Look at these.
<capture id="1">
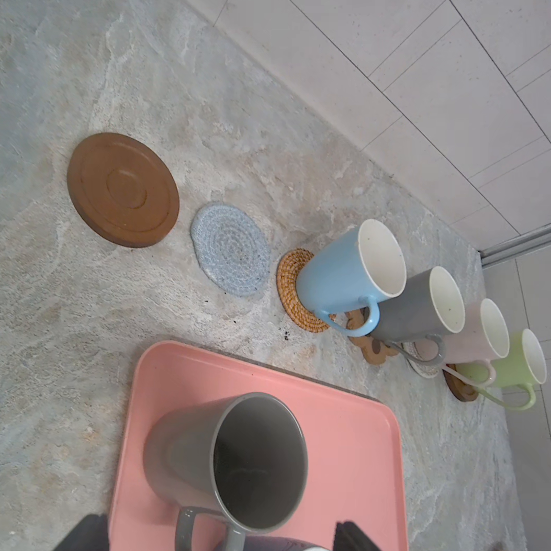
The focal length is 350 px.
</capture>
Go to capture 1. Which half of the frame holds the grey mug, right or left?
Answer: right
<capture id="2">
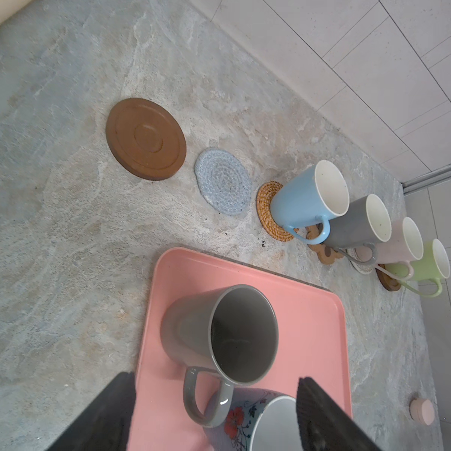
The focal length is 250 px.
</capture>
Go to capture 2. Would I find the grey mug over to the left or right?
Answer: right
